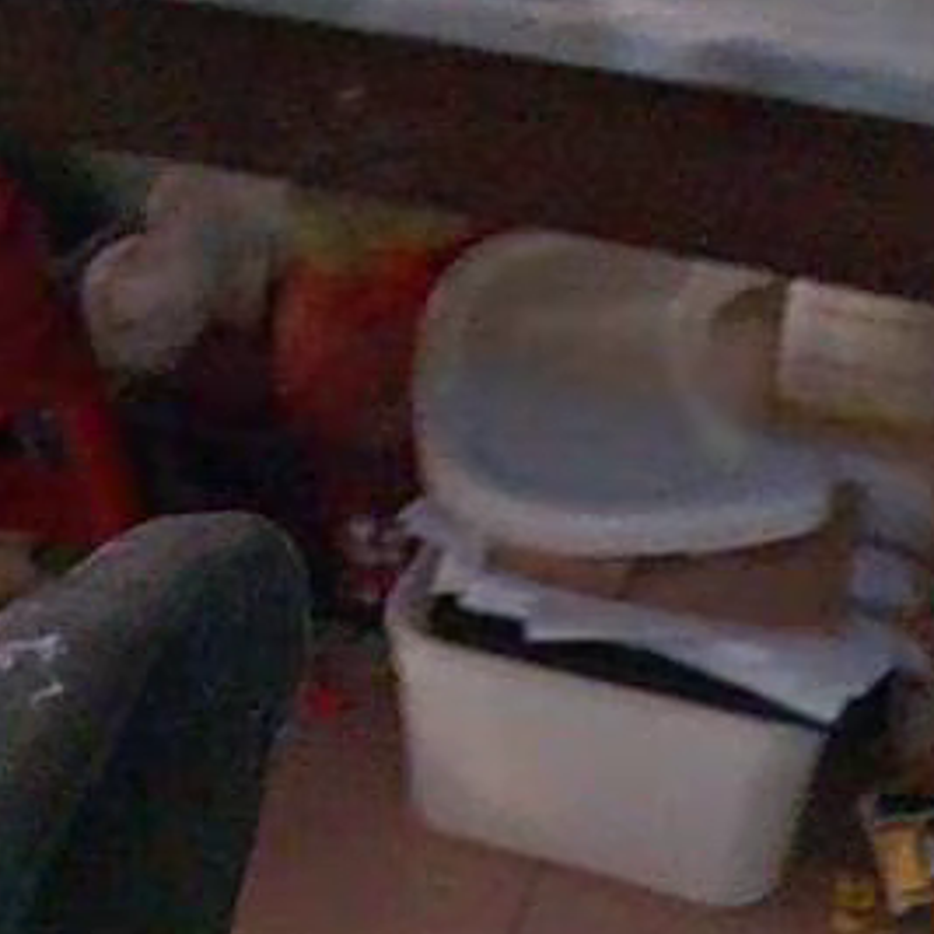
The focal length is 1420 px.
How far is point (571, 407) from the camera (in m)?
1.01
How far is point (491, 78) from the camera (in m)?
0.50
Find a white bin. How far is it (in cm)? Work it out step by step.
Position in the image: (655, 792)
Endpoints: (401, 675), (785, 853)
Span in pixels = √((785 - 401)² + (853 - 675)²) = 423 px
Real span ≈ 28.5 cm
Distance = focal length · real span / span in pixels = 1420 · 28.5 / 423 = 95.7 cm
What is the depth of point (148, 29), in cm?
52.4
